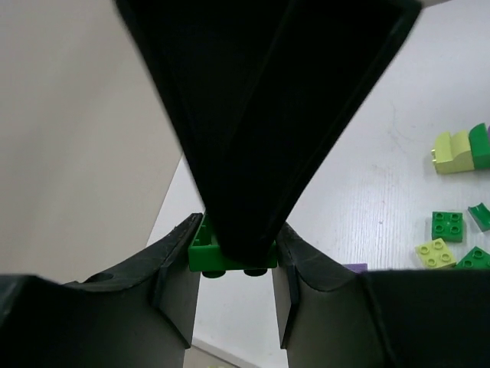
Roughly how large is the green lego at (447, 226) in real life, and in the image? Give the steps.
Actual span ≈ 3.4 cm
Endpoints: (447, 212), (447, 241)
Apparent span = 241 - 212 = 29 px
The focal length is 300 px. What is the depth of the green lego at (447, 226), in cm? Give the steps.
Distance = focal length × actual span / apparent span = 300 × 3.4 / 29 = 35.2 cm
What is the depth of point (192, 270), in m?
0.109
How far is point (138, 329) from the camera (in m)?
0.063
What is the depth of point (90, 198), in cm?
52.7
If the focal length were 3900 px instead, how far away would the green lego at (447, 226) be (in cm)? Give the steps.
Distance = focal length × actual span / apparent span = 3900 × 3.4 / 29 = 457.2 cm
